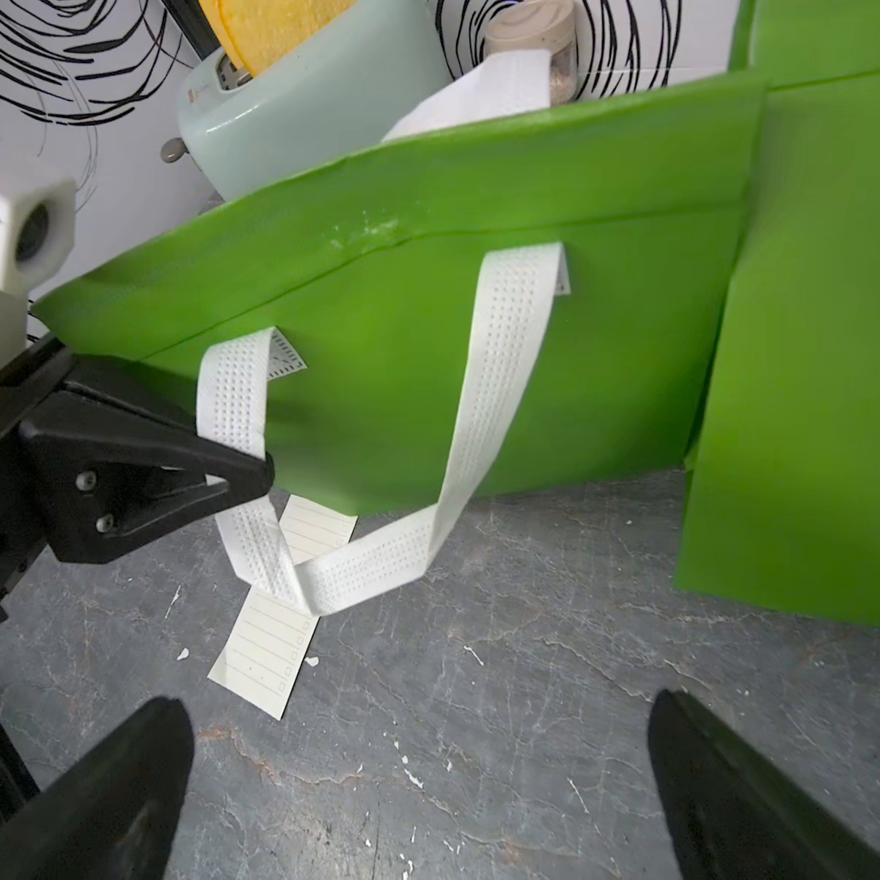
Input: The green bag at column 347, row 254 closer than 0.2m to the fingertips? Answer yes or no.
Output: Yes
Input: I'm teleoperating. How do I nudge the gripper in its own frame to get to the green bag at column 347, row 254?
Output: 0.025m to the left, 0.066m up, 0.107m forward
